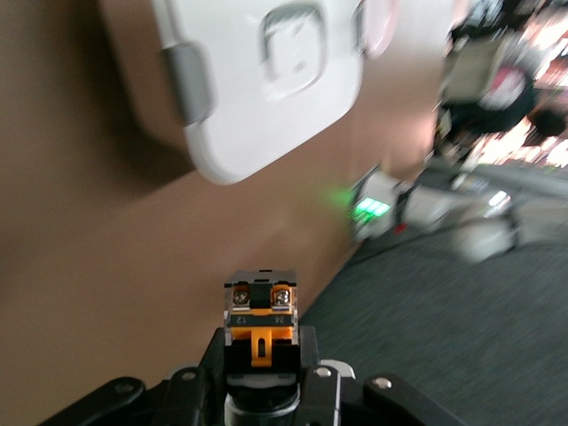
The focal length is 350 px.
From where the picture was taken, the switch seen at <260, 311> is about 13.6 cm away.
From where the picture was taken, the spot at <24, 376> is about 40.8 cm away.
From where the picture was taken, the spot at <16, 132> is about 33.4 cm away.
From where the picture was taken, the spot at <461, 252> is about 82.8 cm away.
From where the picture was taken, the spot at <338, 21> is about 45.0 cm away.
